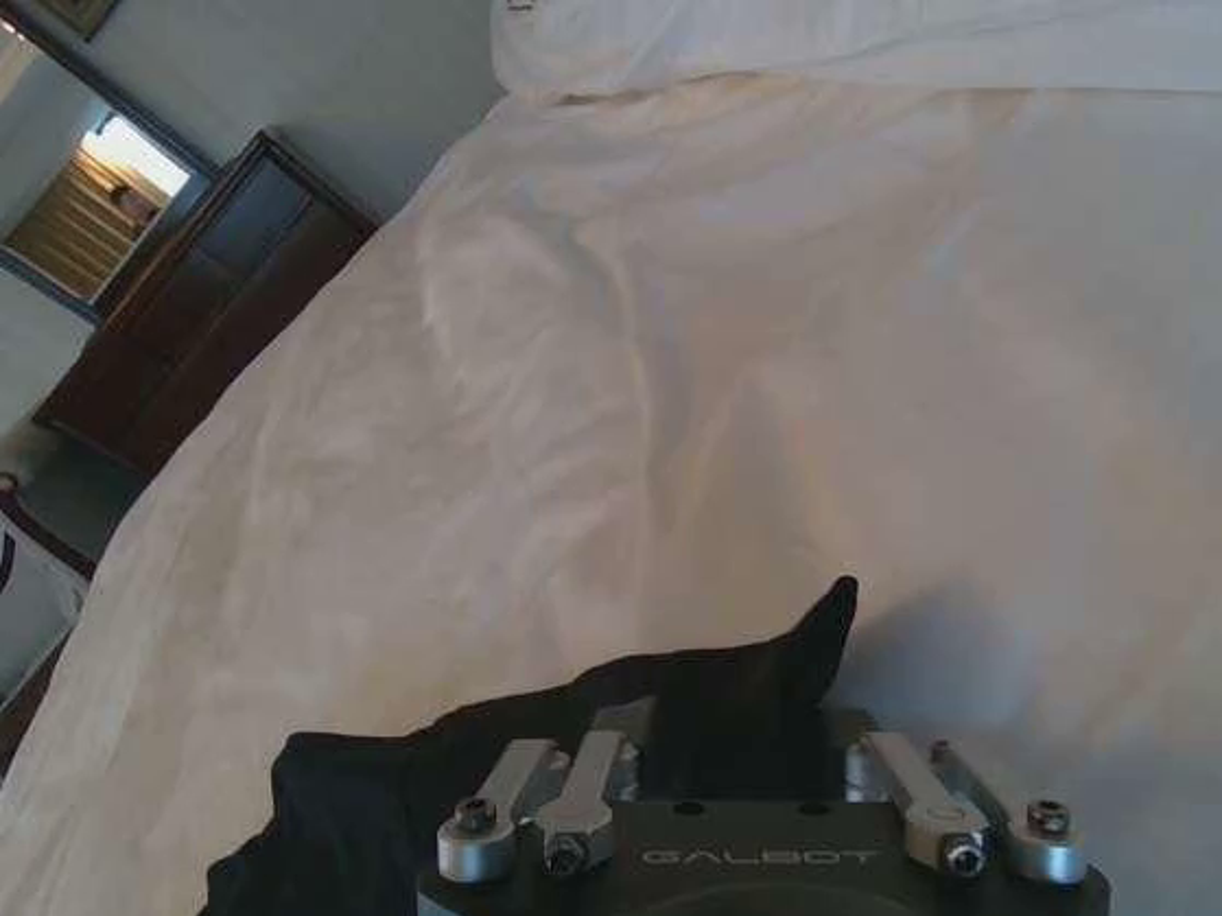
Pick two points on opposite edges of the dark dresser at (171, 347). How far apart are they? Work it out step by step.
Physical size ≈ 113.1 cm
Opposite edges: (88, 444), (317, 180)
Size in pixels = √((317 − 88)² + (444 − 180)²) = 349 px
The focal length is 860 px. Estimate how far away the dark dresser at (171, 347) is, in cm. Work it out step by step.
Distance = focal length × physical size / size in pixels = 860 × 113.1 / 349 = 278.7 cm
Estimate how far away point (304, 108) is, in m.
2.942
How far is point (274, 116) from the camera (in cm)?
292.2
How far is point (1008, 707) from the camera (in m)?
0.187
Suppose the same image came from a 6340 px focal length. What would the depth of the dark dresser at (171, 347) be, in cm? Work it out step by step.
Distance = focal length × physical size / size in pixels = 6340 × 113.1 / 349 = 2054.6 cm
